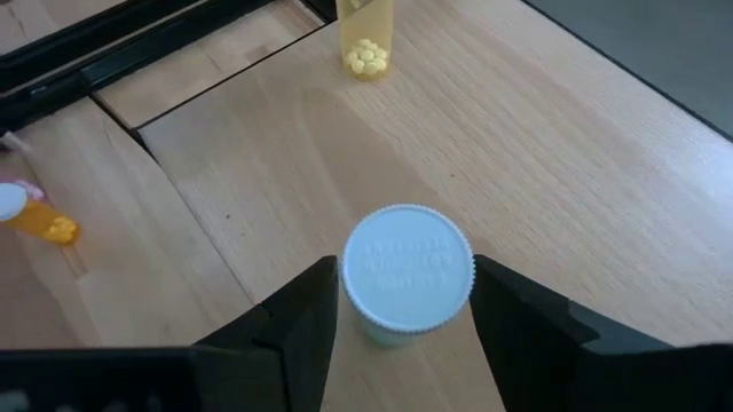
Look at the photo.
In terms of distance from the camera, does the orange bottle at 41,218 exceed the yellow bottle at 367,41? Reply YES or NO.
YES

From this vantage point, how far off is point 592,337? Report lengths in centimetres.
6cm

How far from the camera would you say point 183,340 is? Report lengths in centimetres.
26cm

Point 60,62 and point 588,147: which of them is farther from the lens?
point 60,62

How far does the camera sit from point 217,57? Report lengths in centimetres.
38cm

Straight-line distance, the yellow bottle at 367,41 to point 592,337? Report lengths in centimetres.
14cm

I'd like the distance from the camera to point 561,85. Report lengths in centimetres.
17cm

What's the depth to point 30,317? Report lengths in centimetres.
27cm

